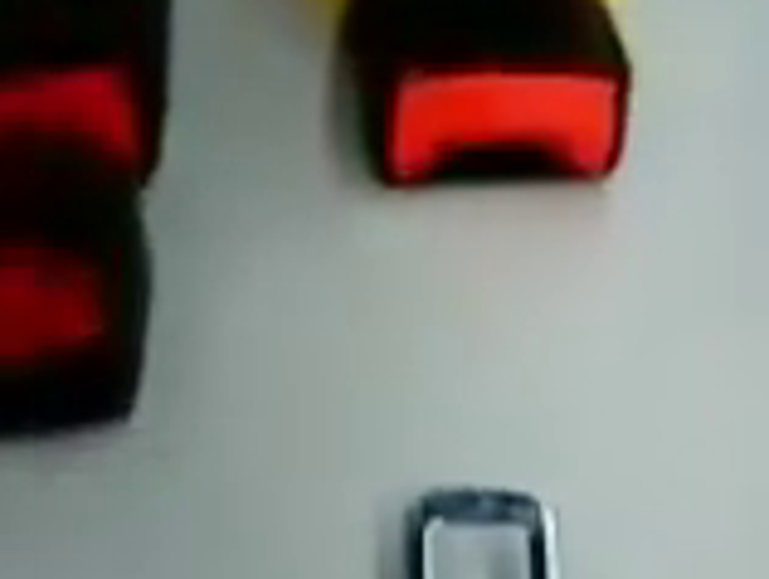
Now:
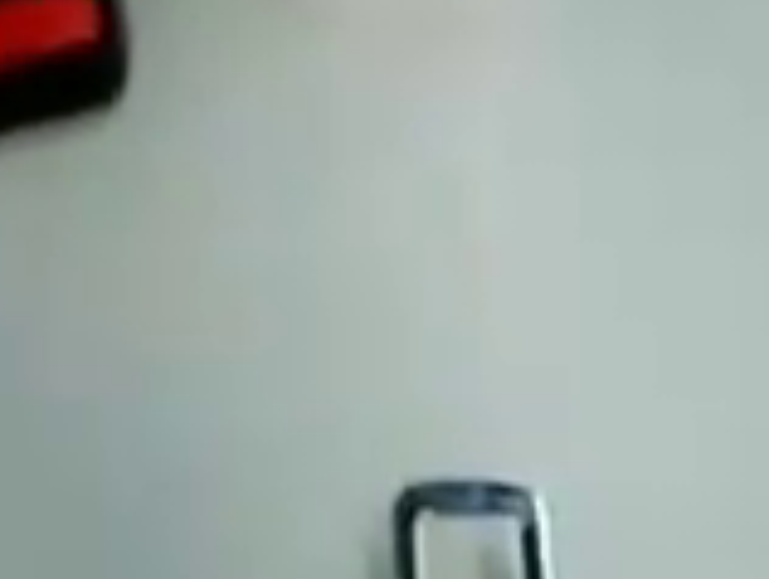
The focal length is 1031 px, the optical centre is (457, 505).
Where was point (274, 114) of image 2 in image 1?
[326, 464]
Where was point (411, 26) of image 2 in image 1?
[516, 324]
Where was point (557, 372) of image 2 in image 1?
out of view
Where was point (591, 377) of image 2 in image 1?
out of view
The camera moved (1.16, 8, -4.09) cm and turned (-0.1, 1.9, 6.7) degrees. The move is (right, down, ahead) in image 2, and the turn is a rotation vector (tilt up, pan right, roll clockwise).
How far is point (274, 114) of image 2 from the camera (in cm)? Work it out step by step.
Same point in image 1: (326, 464)
Lens distortion: too large to triangulate
Depth by eye ~ 20.9 cm
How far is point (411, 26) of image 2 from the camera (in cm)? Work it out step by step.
Same point in image 1: (516, 324)
Lens distortion: too large to triangulate
Depth by eye ~ 22.7 cm
